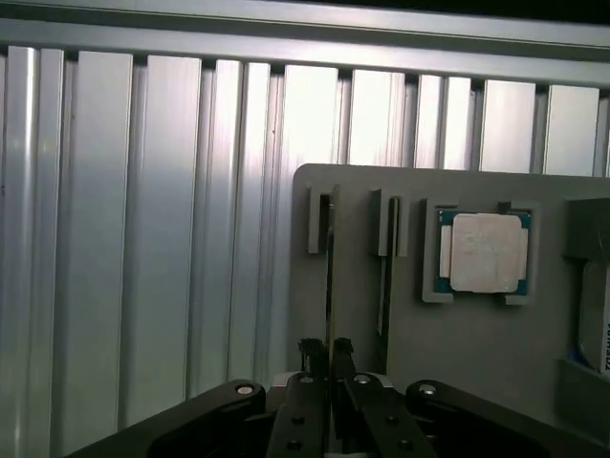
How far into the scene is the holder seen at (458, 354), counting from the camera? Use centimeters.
22
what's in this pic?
A black robot gripper reaches over a grey fixture plate that holds a CPU and thin upright boards, on a ribbed metal surface.
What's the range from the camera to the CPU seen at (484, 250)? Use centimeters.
20
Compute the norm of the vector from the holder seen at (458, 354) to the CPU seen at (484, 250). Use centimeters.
6
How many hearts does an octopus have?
An octopus has three hearts.
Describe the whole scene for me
A grey fixture plate sits on a shiny ribbed metal surface, with a CPU held between brackets and thin boards standing edge-on in slotted holders. The black fingers of a gripper come in from the bottom, lined up with one of the boards. Part of another grey holder with a light-coloured item in it is visible at the right edge.
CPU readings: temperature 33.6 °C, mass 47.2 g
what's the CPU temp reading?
33.6 °C
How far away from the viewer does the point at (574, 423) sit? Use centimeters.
21
